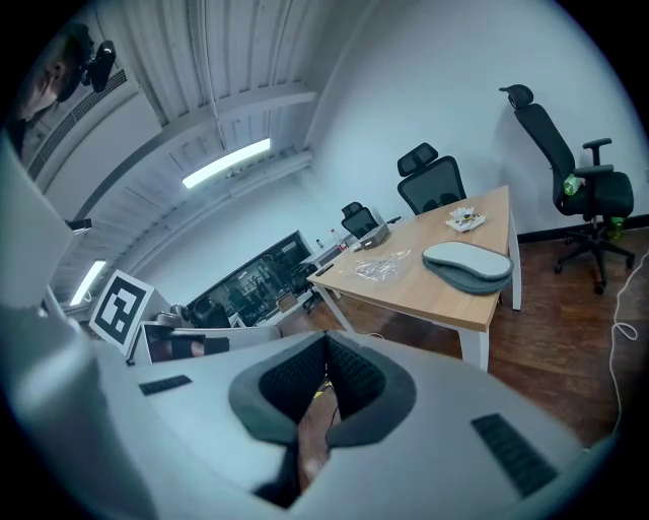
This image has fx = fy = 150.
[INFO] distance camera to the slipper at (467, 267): 0.24 metres
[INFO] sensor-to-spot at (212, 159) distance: 1.35 metres
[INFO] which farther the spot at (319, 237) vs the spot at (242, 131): The spot at (319, 237)
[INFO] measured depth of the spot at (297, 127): 2.19 metres
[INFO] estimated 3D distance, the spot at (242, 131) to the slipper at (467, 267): 2.86 metres
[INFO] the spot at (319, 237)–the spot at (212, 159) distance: 2.35 metres
